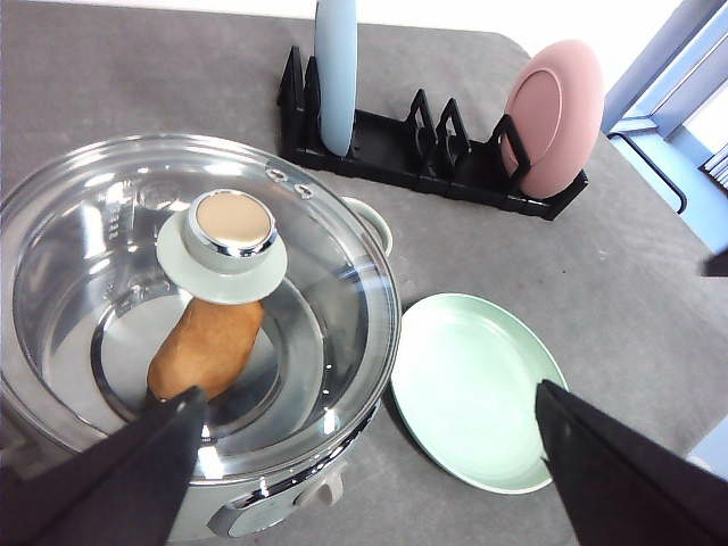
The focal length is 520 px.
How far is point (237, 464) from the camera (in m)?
0.268
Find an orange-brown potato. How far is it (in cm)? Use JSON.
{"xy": [203, 353], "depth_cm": 32.3}
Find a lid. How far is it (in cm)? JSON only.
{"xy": [92, 307], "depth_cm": 37.0}
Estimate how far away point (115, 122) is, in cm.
54.6
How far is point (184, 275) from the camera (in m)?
0.275
